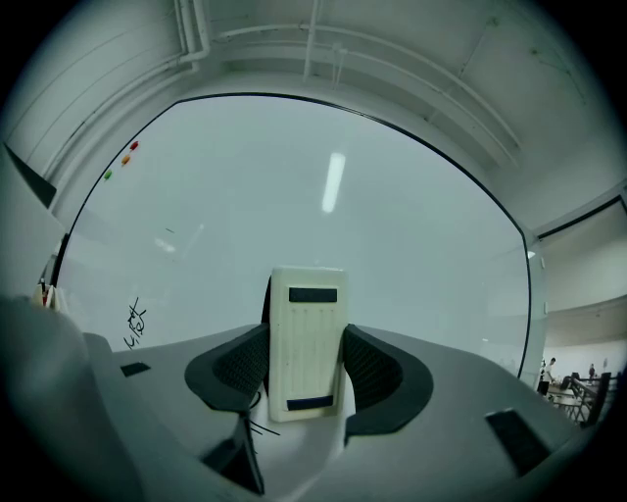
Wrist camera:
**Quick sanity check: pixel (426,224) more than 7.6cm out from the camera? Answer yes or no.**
yes

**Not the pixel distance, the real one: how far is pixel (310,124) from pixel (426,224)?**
24cm

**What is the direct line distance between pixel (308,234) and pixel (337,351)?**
10cm

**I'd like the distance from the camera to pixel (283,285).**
9cm

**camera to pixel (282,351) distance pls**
8cm

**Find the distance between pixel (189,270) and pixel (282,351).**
12cm

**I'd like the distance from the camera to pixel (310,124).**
21cm

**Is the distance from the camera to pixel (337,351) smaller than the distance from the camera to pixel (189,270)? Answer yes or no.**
yes

